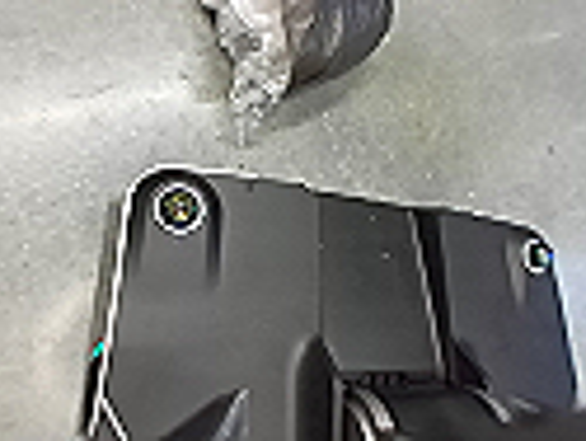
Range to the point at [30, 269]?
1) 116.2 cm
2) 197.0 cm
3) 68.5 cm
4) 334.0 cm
3
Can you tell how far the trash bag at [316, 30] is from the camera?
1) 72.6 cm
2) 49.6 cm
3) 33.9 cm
1
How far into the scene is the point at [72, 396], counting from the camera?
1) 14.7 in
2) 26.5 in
2
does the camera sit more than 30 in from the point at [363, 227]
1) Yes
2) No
2
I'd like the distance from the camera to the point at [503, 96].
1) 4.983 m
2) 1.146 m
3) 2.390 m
2
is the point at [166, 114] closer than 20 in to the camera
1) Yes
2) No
2
